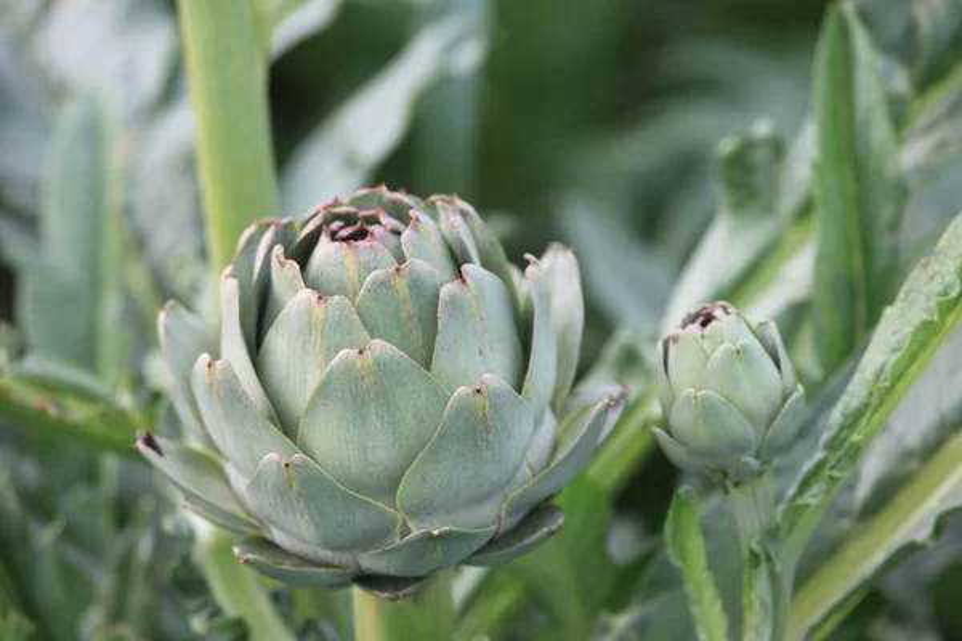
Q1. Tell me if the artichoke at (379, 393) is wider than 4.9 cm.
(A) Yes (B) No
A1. A

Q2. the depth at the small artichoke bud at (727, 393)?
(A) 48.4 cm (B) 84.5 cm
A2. A

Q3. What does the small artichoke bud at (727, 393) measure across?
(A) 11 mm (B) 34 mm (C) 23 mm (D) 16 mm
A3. B

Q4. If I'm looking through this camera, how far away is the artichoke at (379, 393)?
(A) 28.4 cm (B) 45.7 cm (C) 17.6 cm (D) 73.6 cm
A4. B

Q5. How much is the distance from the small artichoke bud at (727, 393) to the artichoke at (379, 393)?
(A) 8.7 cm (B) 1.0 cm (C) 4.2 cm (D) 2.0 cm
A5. A

